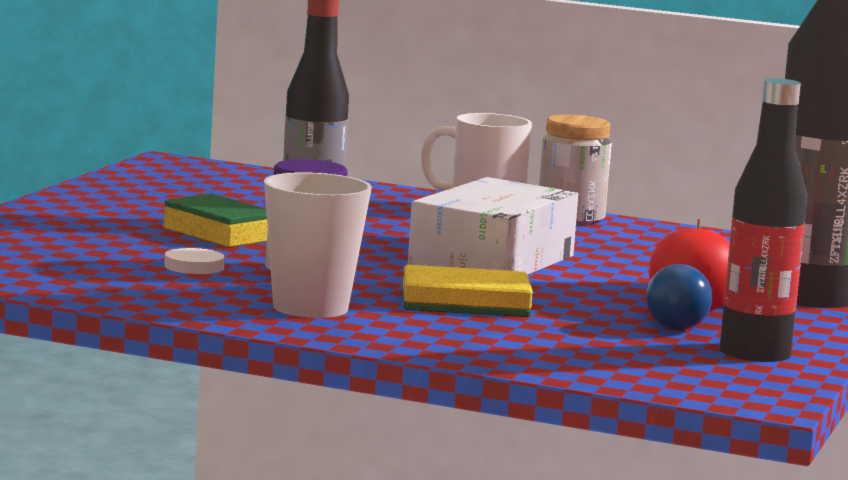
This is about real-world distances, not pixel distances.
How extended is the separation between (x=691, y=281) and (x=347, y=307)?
0.968ft

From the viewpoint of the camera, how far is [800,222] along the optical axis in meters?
2.06

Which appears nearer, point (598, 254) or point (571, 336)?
point (571, 336)

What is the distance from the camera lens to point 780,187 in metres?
2.04

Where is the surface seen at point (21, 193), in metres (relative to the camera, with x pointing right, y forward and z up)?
(-0.883, 5.471, 0.102)

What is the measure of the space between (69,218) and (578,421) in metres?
0.68

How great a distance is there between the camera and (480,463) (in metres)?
2.93

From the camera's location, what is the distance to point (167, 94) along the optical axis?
559.6 centimetres

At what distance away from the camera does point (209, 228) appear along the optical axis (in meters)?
2.35

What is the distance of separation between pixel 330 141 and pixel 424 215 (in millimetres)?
143

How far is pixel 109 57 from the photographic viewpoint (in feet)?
18.06

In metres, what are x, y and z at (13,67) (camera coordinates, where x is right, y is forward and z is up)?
(-0.888, 5.395, 0.373)

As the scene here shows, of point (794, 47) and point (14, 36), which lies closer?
point (794, 47)

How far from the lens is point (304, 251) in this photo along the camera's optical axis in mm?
2093

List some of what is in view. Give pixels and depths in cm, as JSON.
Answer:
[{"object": "cap", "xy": [194, 261], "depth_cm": 223.3}]

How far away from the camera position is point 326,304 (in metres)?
2.11

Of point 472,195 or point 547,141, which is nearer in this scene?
point 472,195

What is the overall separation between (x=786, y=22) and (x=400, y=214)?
4.06 metres
